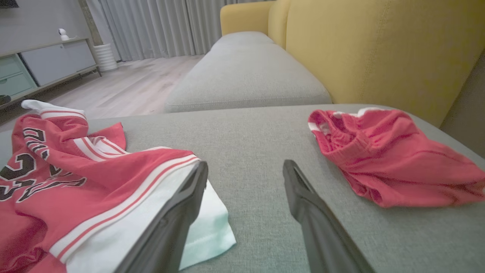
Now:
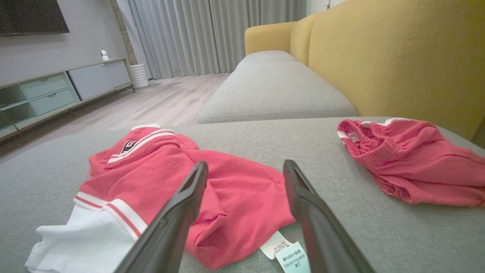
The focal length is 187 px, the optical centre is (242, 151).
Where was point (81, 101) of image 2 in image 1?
[38, 87]
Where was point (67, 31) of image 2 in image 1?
[16, 6]
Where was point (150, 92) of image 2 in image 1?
[119, 76]
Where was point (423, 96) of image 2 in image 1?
[397, 83]
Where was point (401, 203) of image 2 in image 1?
[372, 205]
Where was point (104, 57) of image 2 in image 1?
[62, 37]
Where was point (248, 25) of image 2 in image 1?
[224, 3]
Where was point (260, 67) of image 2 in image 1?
[235, 49]
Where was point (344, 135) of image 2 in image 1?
[315, 128]
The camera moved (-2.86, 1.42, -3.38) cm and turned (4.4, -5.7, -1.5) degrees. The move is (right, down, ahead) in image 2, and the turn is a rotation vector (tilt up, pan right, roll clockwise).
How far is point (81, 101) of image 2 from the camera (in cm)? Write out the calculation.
In image 1: (38, 87)
Lens distortion: too large to triangulate
Depth: about 199.8 cm
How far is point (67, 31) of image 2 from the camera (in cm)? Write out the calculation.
In image 1: (16, 6)
Lens distortion: too large to triangulate
Depth: about 206.4 cm
